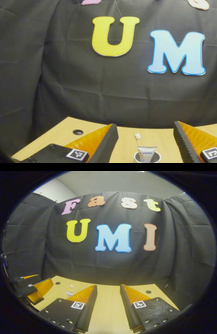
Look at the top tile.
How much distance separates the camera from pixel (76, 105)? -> Somewhere near 0.823 m.
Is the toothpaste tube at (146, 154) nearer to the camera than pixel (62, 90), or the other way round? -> The closer one is the toothpaste tube at (146, 154).
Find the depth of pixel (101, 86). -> It's about 0.769 m away.
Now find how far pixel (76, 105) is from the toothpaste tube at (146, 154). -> Roughly 0.653 m.
